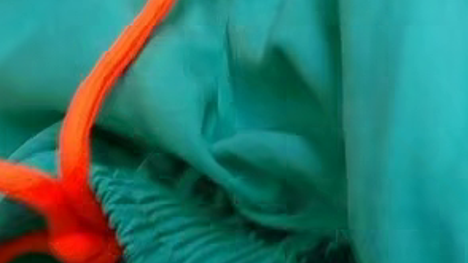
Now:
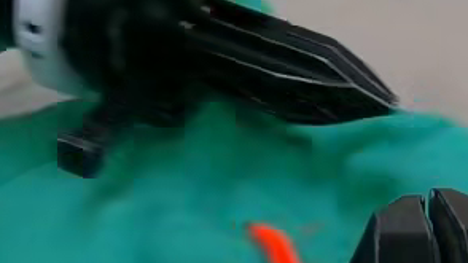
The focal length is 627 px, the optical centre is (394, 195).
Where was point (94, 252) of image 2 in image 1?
out of view
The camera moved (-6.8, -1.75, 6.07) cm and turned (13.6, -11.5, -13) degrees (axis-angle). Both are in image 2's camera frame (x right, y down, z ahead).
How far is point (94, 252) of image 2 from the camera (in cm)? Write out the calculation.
In image 1: out of view, so can't triangulate
Depth ≈ 18.0 cm
